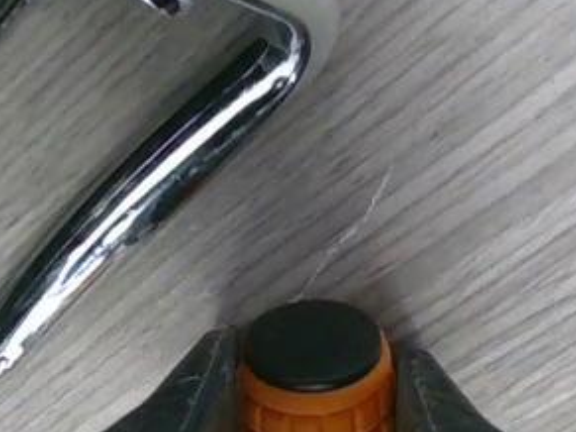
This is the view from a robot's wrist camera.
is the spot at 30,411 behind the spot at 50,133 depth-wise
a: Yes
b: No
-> a: Yes
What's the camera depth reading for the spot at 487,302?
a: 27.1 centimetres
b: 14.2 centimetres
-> b: 14.2 centimetres
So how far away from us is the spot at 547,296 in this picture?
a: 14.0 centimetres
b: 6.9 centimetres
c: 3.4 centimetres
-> a: 14.0 centimetres
